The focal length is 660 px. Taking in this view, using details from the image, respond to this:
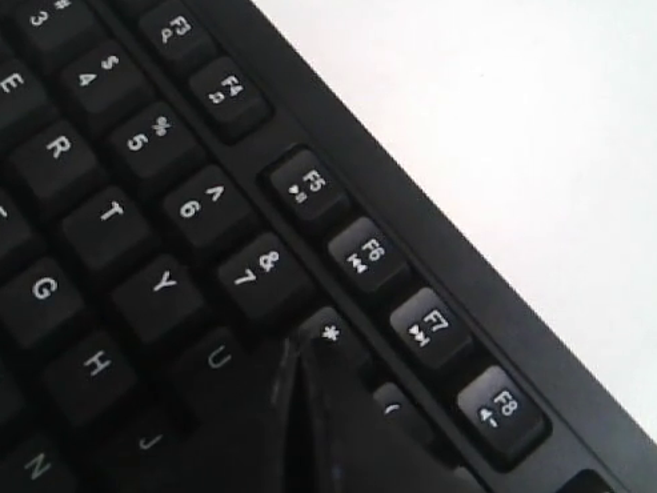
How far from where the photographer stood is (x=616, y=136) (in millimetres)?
172

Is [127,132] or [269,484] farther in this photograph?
[127,132]

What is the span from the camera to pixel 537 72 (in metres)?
0.175

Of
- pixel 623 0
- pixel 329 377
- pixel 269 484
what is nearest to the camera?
pixel 269 484

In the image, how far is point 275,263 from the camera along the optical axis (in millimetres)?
131

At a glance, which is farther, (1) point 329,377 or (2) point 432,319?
(2) point 432,319

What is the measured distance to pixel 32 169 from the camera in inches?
5.24

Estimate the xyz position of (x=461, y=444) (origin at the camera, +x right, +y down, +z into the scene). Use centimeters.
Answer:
(2.4, 3.6, 12.4)

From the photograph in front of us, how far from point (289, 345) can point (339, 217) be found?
3.4cm

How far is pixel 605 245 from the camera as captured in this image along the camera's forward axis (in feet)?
0.536

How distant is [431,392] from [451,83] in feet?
0.276

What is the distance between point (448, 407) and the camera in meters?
0.126

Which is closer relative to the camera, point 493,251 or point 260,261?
point 260,261

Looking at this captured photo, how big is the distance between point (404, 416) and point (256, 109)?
70mm

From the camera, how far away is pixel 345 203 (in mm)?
136

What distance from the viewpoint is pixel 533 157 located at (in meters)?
0.168

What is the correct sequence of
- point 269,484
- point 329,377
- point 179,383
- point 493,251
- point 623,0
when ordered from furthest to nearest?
point 623,0 → point 493,251 → point 179,383 → point 329,377 → point 269,484

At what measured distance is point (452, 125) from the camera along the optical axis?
0.169m

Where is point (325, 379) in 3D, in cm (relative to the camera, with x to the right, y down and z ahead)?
(0.0, 2.0, 9.8)

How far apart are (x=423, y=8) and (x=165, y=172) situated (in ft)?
0.286

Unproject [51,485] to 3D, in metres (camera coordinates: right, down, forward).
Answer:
(-0.050, 0.043, 0.117)

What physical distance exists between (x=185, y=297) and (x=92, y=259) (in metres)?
0.020

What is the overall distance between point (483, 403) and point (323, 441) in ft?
0.172
